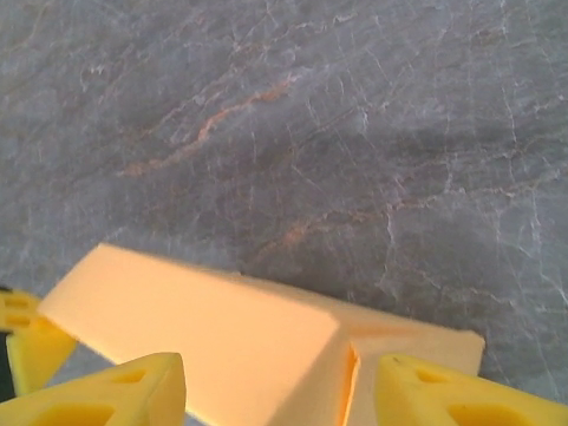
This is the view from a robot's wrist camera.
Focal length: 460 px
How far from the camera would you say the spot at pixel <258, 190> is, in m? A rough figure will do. About 0.30 metres.
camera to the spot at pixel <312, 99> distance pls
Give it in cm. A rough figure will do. About 29 centimetres.
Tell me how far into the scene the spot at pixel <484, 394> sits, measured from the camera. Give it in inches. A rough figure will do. About 3 inches.
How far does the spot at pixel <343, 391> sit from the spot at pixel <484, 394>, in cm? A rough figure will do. About 6 centimetres.
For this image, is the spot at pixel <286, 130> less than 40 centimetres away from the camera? Yes.
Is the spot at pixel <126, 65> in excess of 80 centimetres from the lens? No.
